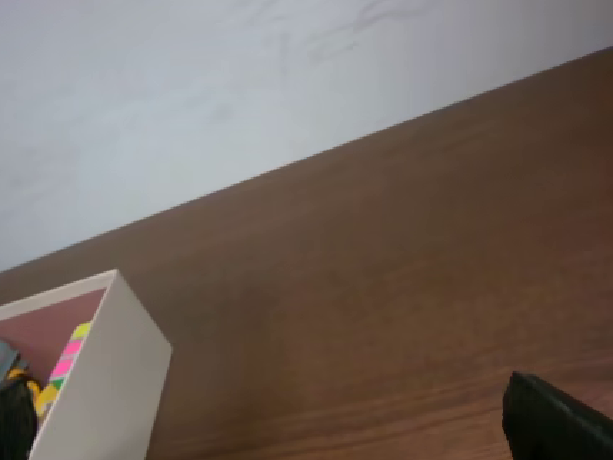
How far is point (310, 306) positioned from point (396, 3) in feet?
1.241

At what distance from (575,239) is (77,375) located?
1.132ft

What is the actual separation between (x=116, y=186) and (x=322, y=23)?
342 millimetres

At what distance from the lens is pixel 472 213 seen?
1.351 ft

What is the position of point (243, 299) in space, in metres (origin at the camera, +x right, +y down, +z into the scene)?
(-0.057, 0.062, 0.414)

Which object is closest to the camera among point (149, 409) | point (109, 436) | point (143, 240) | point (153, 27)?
point (109, 436)

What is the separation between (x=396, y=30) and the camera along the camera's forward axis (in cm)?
56.2

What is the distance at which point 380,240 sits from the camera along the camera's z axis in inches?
16.62

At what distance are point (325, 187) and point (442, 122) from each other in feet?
0.552

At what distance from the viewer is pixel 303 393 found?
309 mm

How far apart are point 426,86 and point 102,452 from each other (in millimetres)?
533

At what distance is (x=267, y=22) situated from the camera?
539mm

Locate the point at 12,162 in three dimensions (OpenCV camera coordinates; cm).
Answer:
(-39.6, -9.2, 58.4)

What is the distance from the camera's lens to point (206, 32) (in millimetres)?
536

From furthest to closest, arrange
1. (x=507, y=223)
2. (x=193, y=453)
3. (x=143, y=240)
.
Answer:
1. (x=143, y=240)
2. (x=507, y=223)
3. (x=193, y=453)

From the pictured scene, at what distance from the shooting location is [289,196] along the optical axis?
54.9 centimetres

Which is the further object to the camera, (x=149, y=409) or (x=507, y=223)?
(x=507, y=223)

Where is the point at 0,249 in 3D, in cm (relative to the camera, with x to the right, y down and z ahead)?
(-45.7, 2.9, 64.6)

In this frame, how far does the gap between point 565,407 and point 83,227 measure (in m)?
0.672

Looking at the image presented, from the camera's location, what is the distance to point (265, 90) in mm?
578

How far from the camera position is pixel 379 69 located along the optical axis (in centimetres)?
58.2

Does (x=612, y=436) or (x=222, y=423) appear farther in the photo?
(x=222, y=423)
